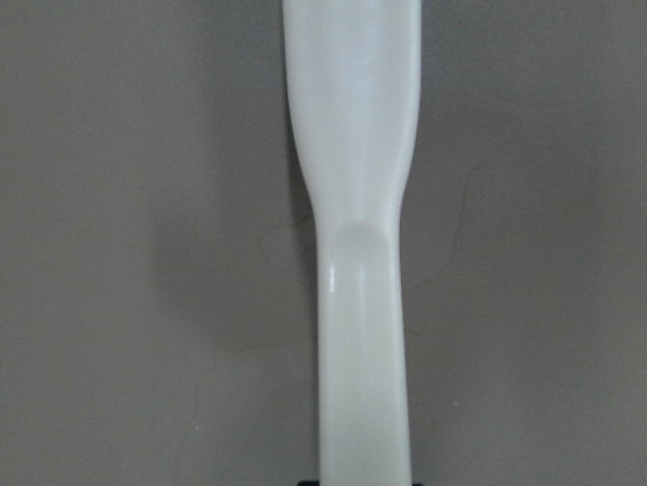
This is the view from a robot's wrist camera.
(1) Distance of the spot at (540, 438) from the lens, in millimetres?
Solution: Approximately 205 millimetres.
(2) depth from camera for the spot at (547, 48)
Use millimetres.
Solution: Approximately 189 millimetres.
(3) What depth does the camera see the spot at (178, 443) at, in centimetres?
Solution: Approximately 21.2 centimetres.
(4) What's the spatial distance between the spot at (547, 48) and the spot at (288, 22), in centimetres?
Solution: Approximately 10.1 centimetres.
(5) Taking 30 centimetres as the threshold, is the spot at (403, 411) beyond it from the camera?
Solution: No.
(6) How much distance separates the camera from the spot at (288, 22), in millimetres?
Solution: Approximately 160 millimetres.
